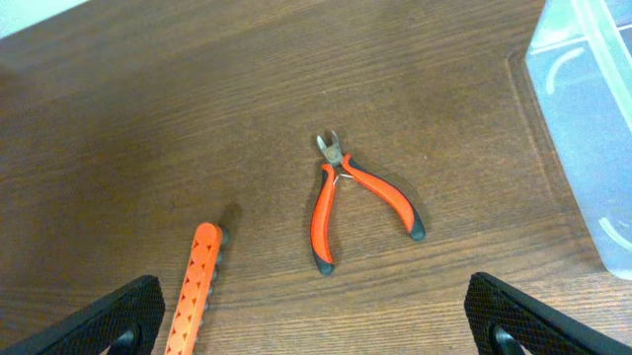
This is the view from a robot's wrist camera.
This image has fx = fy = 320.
Question: In image space from the wrist cam, does the gripper go up or down toward the container at <578, 53>?
Answer: Go up to aim at the container at <578, 53>.

Question: What's the distance from the claw tips to the orange perforated stick at <209, 237>?
Answer: It's 17.8 centimeters.

Question: Is the container at <578, 53> beyond where the jaws end up after a 5.7 centimeters advance along their pointing direction? Write 1 for yes and 0 for no.
Answer: 1

Question: left/right distance from the fingertips to the container at <578, 53>
Answer: My estimate is 13.2 centimeters right.

